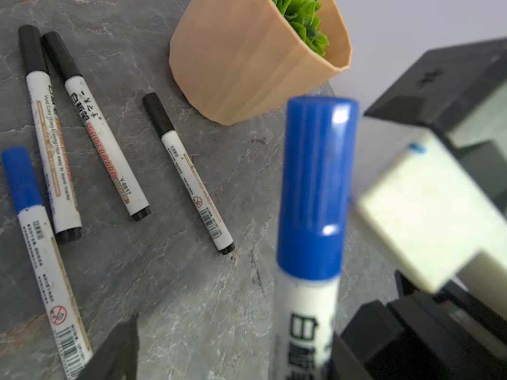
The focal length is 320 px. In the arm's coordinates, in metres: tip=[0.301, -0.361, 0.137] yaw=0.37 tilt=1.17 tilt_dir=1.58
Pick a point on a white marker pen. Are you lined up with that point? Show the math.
White marker pen: at (157, 113)
Going straight down, the gripper lands at: (212, 345)
Gap right in the picture ≈ 0.026 m, ignoring height (the point only appears left of the landing spot because of the viewpoint)
Gap up in the picture ≈ 0.163 m
Picture right, in the arm's axes = (cos(yaw), sin(yaw)) = (cos(0.37), sin(0.37)) = (0.932, 0.362)
Picture up, in the arm's axes = (-sin(yaw), cos(yaw)) = (-0.362, 0.932)
Move = gap right * picture right + gap up * picture up = 0.026 * (0.932, 0.362) + 0.163 * (-0.362, 0.932) = (-0.035, 0.161) m
Target = tip + move = (0.301, -0.361) + (-0.035, 0.161) = (0.266, -0.200) m
Distance to move = sqrt((-0.035)^2 + 0.161^2) = 0.165 m
Lined up (within 0.02 m)? 0.165 >= 0.02, so no
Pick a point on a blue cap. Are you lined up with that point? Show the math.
Blue cap: at (17, 165)
Going straight down, the gripper lands at: (212, 345)
Gap right in the picture ≈ -0.055 m
Gap up in the picture ≈ 0.088 m
Picture right, in the arm's axes = (cos(yaw), sin(yaw)) = (cos(0.37), sin(0.37)) = (0.932, 0.362)
Picture up, in the arm's axes = (-sin(yaw), cos(yaw)) = (-0.362, 0.932)
Move = gap right * picture right + gap up * picture up = -0.055 * (0.932, 0.362) + 0.088 * (-0.362, 0.932) = (-0.083, 0.062) m
Target = tip + move = (0.301, -0.361) + (-0.083, 0.062) = (0.218, -0.299) m
Distance to move = sqrt((-0.083)^2 + 0.062^2) = 0.104 m
Lined up (within 0.02 m)? 0.104 >= 0.02, so no
